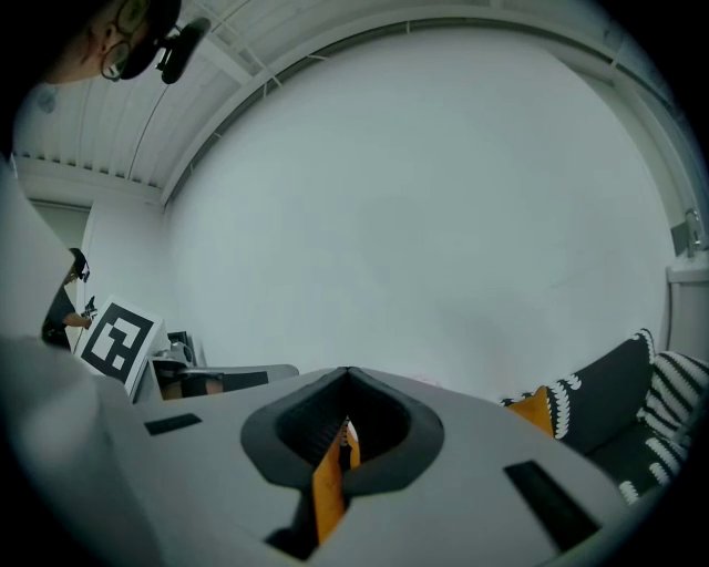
**Question:** Tell me if pixel (504, 327) is nearer to the camera than 0.8 m.
**Answer:** yes

**Question:** Tell me if pixel (472, 160) is nearer to the camera than 0.2 m.
**Answer:** no

**Question:** Tell me if pixel (483, 289) is nearer to the camera than 0.2 m.
**Answer:** no

**Question:** Tell me if pixel (407, 264) is nearer to the camera than 0.6 m.
**Answer:** yes

**Question:** Tell me if pixel (326, 243) is nearer to the camera than 0.92 m.
**Answer:** yes

**Question:** Tell me if pixel (443, 253) is nearer to the camera than 1 m.
**Answer:** yes

